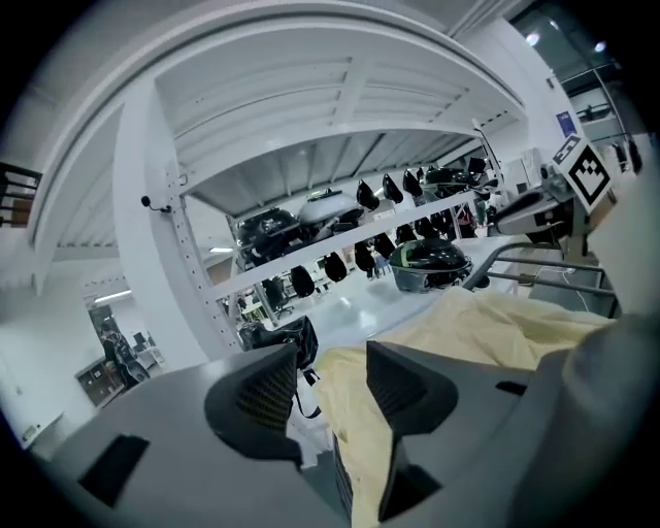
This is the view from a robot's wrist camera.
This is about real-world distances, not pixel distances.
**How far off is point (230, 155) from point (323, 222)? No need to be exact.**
I'd say 46 cm.

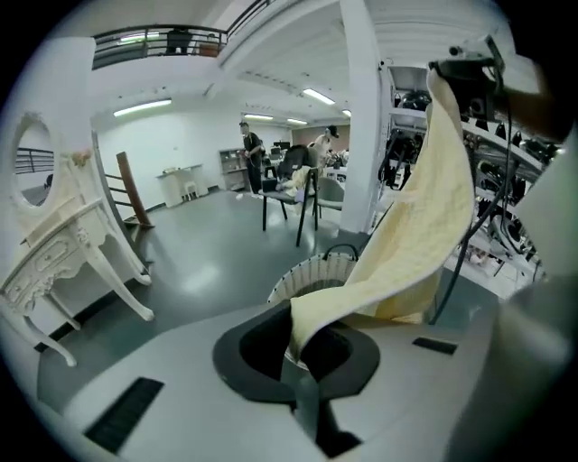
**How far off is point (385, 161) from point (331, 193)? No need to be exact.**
I'd say 66 cm.

